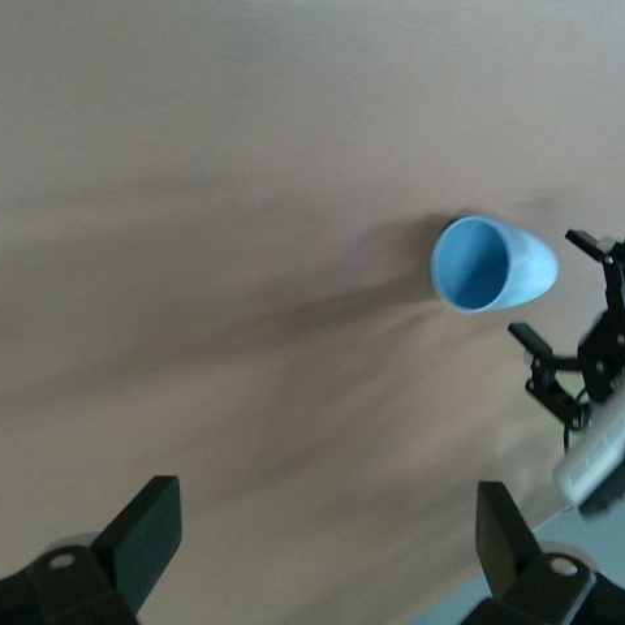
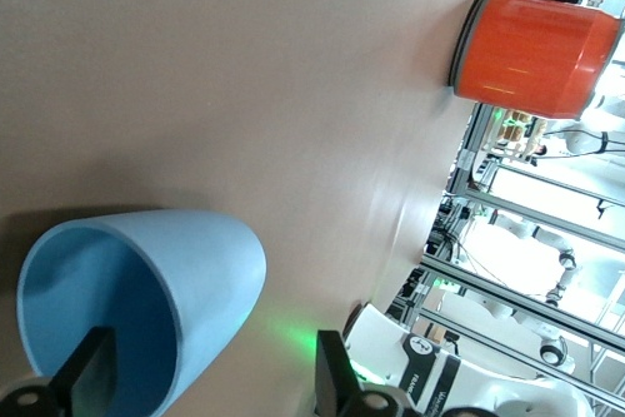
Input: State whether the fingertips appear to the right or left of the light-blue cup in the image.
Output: right
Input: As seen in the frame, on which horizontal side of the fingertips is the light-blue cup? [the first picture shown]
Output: right
